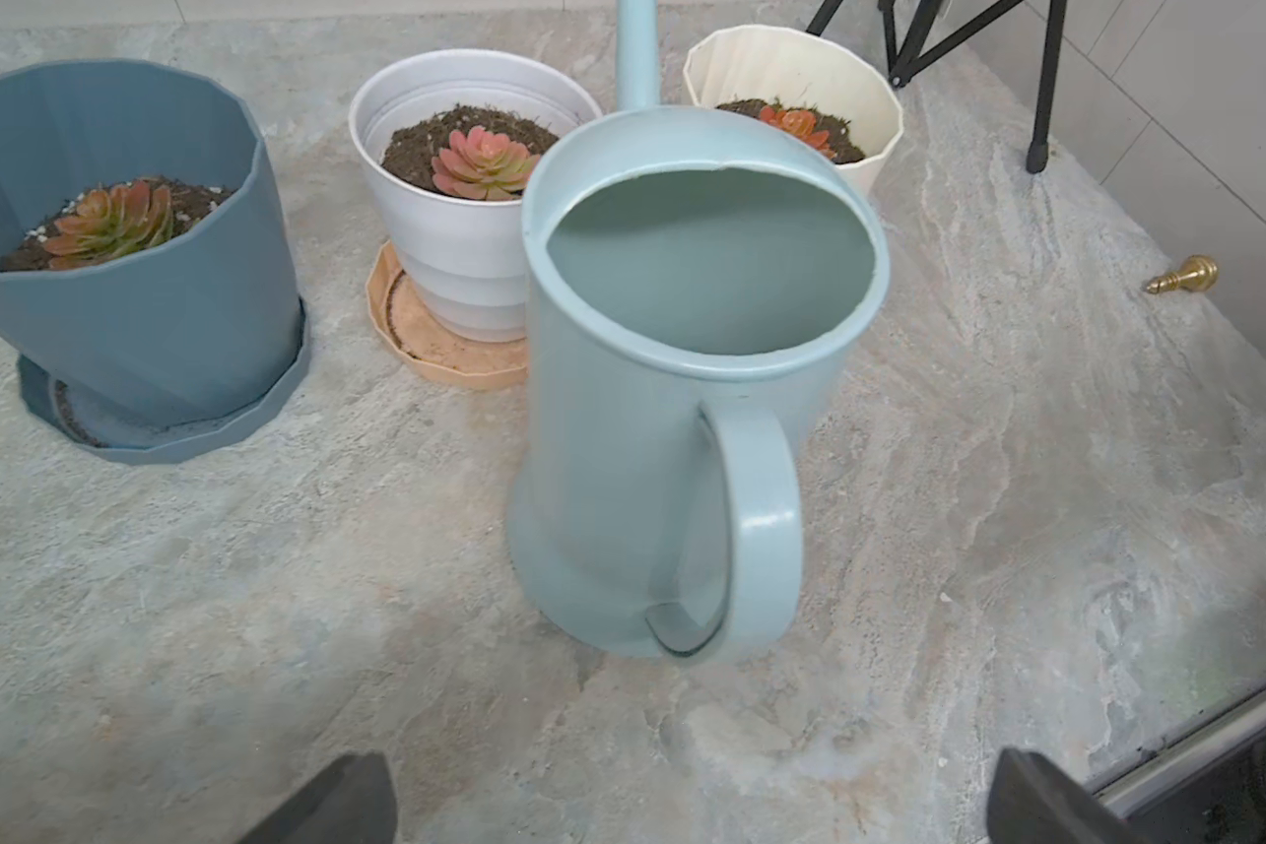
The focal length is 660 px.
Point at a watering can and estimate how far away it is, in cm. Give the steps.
Location: (678, 413)
Opposite edges: (522, 211), (877, 310)
Apparent span = sqrt((877 - 522)**2 + (310 - 211)**2) = 369 px
True span ~ 10.1 cm
Distance = focal length * true span / apparent span = 660 * 10.1 / 369 = 18.1 cm
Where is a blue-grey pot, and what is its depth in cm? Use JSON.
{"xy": [166, 335], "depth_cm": 28.4}
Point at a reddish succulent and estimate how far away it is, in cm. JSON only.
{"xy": [120, 220], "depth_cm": 30.0}
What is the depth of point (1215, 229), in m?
0.64
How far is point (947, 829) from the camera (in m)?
0.31
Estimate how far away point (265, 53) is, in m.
0.52
